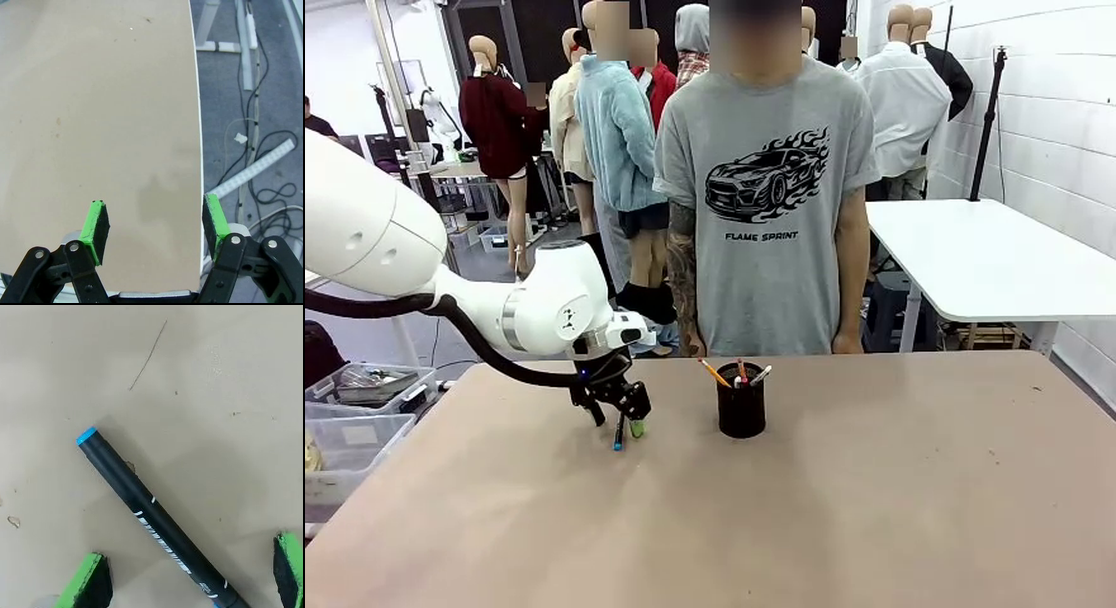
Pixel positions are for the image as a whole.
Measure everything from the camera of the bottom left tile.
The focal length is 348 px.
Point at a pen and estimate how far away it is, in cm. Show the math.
Pixel: (171, 546)
Edge pixels: (162, 547), (182, 530)
Size in pixels = √((182 - 162)² + (547 - 530)²) = 26 px
True size ≈ 1.0 cm
Depth = focal length × true size / size in pixels = 348 × 1.0 / 26 = 13.4 cm
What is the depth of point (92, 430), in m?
0.12
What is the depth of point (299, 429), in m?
0.13
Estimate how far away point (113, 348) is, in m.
0.12
